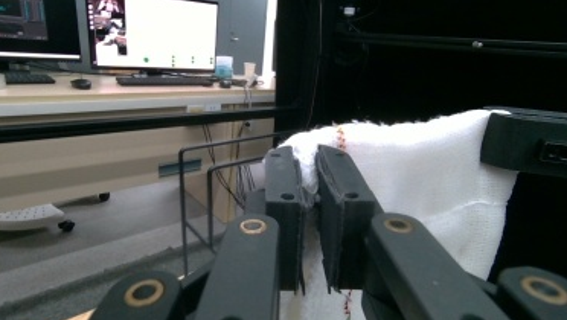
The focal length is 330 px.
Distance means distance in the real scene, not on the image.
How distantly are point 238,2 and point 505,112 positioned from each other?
16.974ft

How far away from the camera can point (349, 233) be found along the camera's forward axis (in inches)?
3.04

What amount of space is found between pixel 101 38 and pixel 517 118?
5.468 feet

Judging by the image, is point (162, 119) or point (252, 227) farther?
point (162, 119)

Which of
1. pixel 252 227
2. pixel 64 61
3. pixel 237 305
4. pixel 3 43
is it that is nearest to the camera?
pixel 237 305

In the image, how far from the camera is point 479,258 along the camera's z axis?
0.15 metres

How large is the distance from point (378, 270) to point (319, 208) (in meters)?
0.03

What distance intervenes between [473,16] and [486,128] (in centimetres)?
112.3

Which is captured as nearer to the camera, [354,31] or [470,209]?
[470,209]

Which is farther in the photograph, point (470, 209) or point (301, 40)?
point (301, 40)

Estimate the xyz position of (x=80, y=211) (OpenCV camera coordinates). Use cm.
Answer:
(-111.4, 28.0, 175.2)

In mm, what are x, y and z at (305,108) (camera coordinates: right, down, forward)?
(97, -227, 1470)

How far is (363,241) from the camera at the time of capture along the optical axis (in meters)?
0.08

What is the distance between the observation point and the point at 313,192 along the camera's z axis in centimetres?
9.8

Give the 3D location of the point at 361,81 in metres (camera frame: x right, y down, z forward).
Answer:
(0.337, -0.339, 1.432)

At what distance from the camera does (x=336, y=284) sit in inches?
3.23

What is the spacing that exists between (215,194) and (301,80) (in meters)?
0.80

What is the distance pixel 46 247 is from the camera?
4.742ft

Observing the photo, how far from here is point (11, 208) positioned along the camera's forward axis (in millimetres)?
1139

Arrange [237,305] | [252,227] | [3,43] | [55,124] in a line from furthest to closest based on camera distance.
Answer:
[3,43]
[55,124]
[252,227]
[237,305]

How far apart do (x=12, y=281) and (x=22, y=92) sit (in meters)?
0.74

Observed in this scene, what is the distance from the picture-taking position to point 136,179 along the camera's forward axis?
1.40 metres

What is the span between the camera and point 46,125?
33.26 inches
